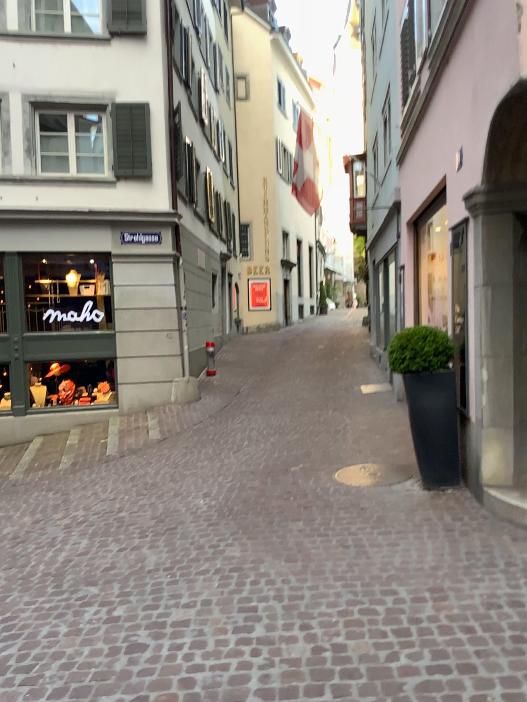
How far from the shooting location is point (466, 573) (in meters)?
3.10

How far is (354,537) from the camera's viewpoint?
3.74 meters

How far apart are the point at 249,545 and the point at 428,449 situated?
1792mm

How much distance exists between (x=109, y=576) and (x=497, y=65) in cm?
473

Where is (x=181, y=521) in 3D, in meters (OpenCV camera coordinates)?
(-0.62, 1.35, 4.42)

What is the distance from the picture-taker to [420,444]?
4.75 meters

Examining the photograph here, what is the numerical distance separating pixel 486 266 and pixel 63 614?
11.6 ft

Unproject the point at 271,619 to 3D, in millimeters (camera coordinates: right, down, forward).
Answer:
(45, 1322, 2775)

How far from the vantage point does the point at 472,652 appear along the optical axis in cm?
235

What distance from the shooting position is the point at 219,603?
9.85 feet

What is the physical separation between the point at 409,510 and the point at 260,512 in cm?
110

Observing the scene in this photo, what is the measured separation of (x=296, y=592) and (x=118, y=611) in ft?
3.09

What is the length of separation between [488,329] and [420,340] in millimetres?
706

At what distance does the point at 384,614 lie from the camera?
8.96ft

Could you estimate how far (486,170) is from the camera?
4.13 m

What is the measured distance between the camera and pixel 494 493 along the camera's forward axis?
13.5 feet

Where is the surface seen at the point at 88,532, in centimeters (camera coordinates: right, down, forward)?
(-132, 143, 441)

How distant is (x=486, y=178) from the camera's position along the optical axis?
4.14m
